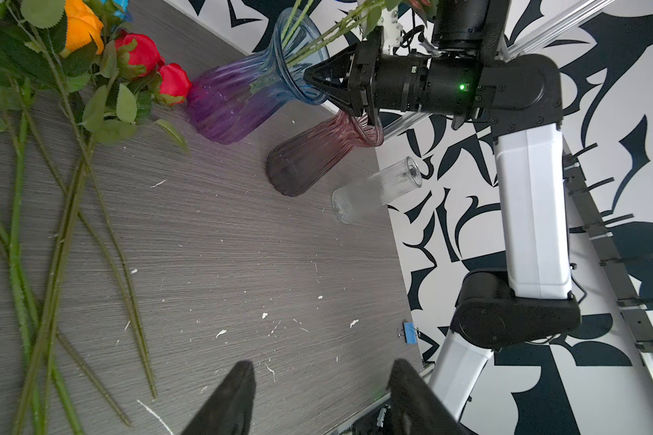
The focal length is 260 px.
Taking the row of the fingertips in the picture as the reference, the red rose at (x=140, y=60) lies above it.
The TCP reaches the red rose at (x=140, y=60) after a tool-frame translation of 23 cm to the left, 12 cm up and 34 cm forward.
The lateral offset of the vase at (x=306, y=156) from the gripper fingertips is 2 cm to the left.
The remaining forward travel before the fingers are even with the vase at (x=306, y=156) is 41 cm.
